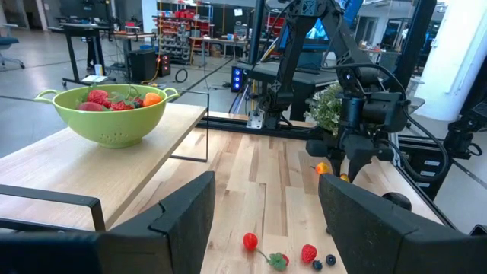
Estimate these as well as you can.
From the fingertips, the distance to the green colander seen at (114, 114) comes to 26.6 cm.
